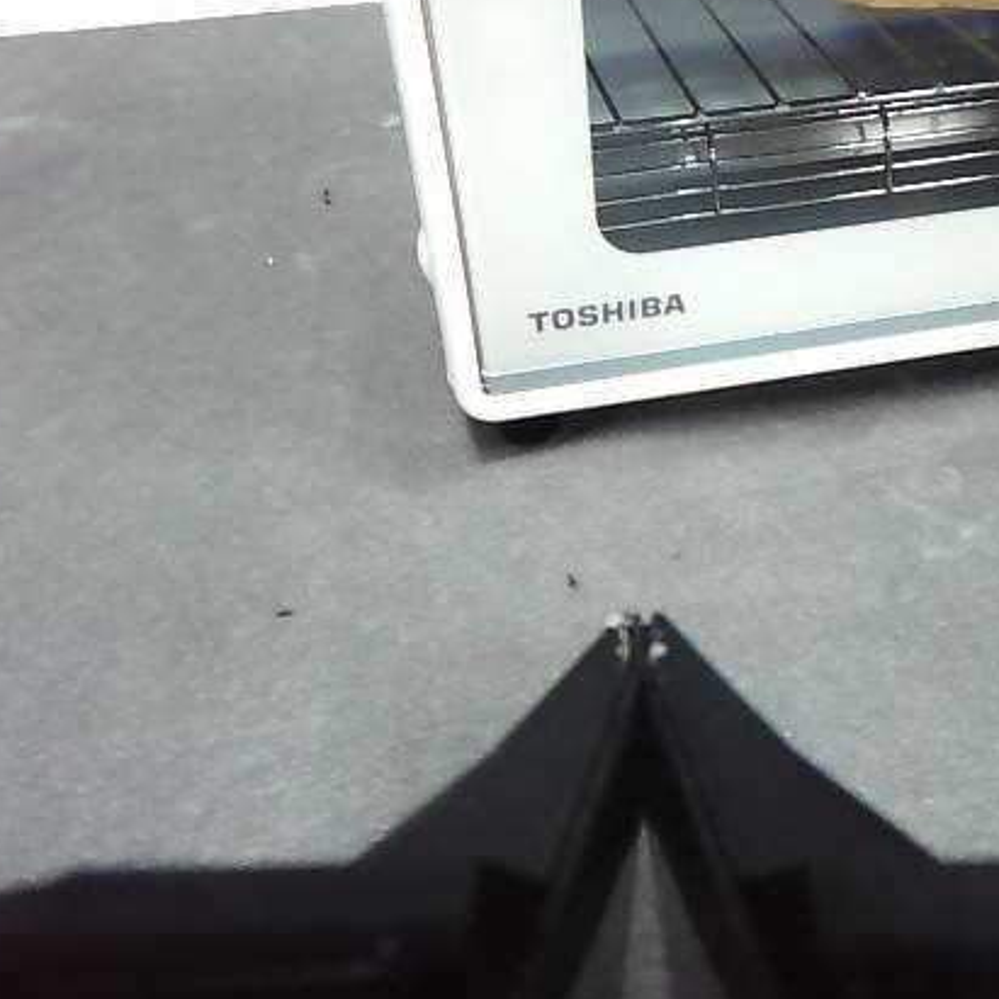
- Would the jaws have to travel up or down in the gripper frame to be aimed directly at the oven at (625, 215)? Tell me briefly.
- Go up.
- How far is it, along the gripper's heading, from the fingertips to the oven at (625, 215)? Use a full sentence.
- Depth-wise, along the approach, the oven at (625, 215) lies in front of the fingers by 164mm.
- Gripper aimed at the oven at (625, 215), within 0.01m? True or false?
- False
